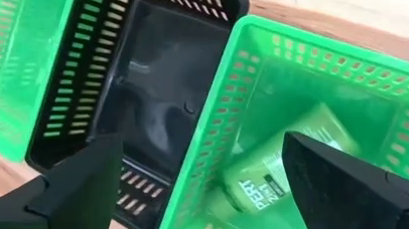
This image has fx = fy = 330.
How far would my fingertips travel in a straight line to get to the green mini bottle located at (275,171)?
Approx. 10.1 cm
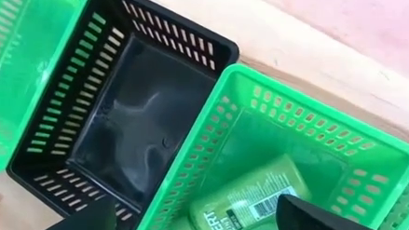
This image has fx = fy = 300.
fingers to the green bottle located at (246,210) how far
Approx. 10.2 cm
